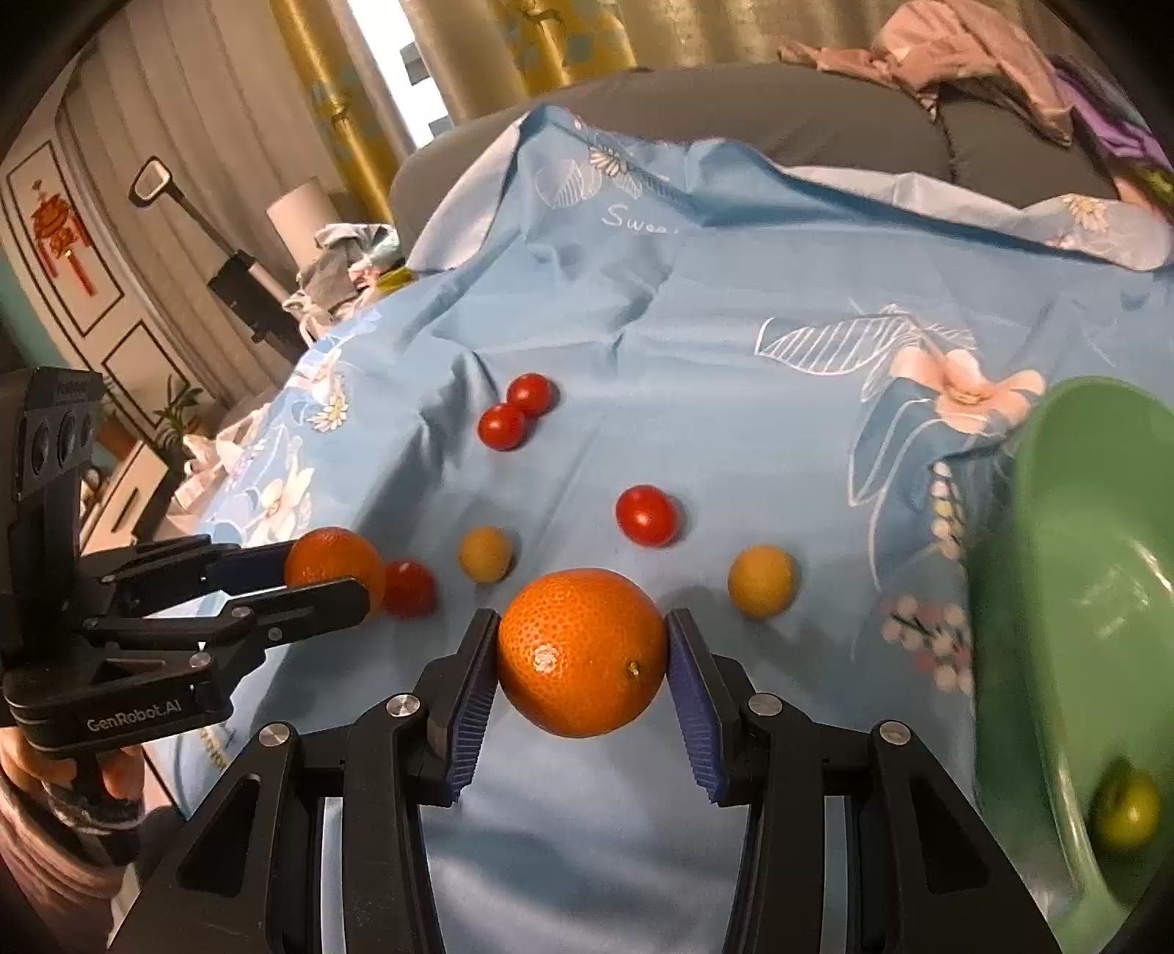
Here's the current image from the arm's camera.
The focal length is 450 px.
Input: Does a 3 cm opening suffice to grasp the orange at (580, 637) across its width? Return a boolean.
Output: false
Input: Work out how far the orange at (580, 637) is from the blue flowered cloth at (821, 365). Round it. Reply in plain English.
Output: I'd say 20 cm.
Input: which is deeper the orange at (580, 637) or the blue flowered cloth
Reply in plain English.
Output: The blue flowered cloth lies farther out.
